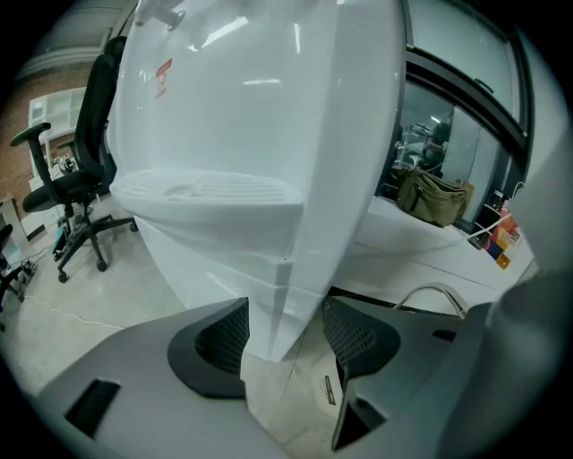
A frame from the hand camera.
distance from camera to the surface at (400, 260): 33 cm
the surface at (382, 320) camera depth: 4 cm
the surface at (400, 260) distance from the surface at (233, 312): 46 cm
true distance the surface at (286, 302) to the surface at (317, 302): 2 cm
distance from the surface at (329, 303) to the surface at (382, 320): 4 cm
